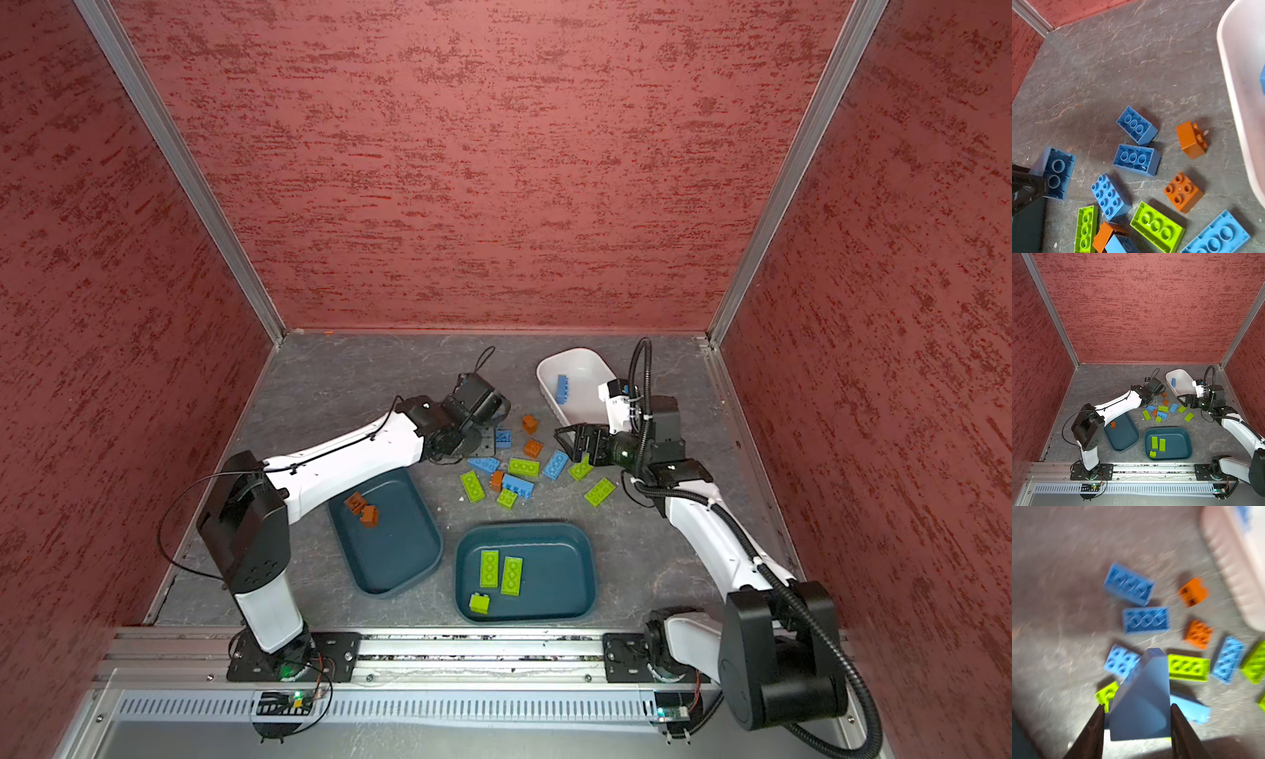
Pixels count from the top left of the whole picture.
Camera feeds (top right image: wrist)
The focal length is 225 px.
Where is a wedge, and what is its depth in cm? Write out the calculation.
Position in the image: (1057, 175)
Endpoints: (1048, 197), (1060, 151)
Size in the image = sqrt((1060 - 1048)^2 + (197 - 151)^2) = 48 px
Real size: about 4.8 cm
Depth = focal length * real size / size in the image = 225 * 4.8 / 48 = 22.5 cm
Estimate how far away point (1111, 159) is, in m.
0.365
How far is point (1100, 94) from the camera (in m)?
0.451
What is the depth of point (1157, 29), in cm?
42.4
